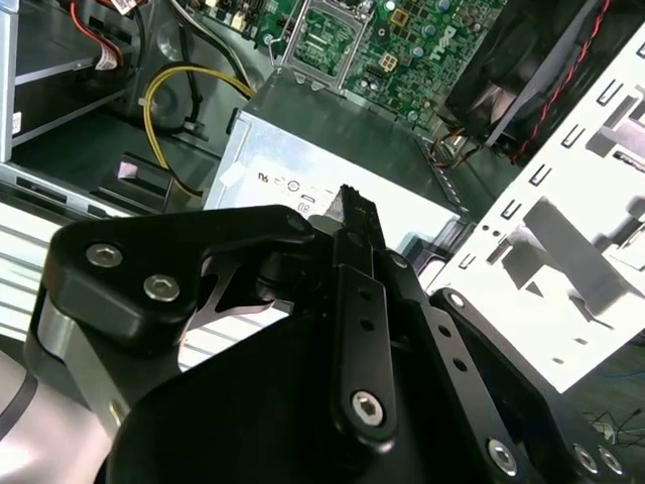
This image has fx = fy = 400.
1. Work out how far the spot at (506, 193) is from the spot at (178, 262). Answer in m.
Roughly 0.18 meters
2. Say the depth of the spot at (55, 361). Answer in m.
Roughly 0.08 meters
3. How long would a straight line from the spot at (55, 361) to the spot at (248, 169) be? Answer in m.
Roughly 0.15 meters
4. how far past the spot at (178, 262) is the spot at (506, 193), depth-wise
Answer in m.
Roughly 0.12 meters
5. Hey, which is nearer the camera, the spot at (248, 169) or the spot at (327, 316)?
The spot at (327, 316)
